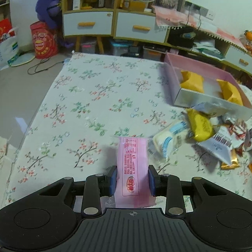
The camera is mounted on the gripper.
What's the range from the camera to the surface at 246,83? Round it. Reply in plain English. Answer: Looking through the camera, the surface at 246,83 is about 115 centimetres away.
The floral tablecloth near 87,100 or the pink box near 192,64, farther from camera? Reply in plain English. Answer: Comparing how far the floral tablecloth near 87,100 and the pink box near 192,64 are from the camera, the farther is the pink box.
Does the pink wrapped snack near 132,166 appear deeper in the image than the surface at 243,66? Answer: no
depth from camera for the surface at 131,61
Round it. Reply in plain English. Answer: From where the picture was taken, the surface at 131,61 is about 41 centimetres away.
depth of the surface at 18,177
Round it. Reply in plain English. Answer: The surface at 18,177 is at a depth of 17 centimetres.
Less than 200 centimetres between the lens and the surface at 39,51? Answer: yes
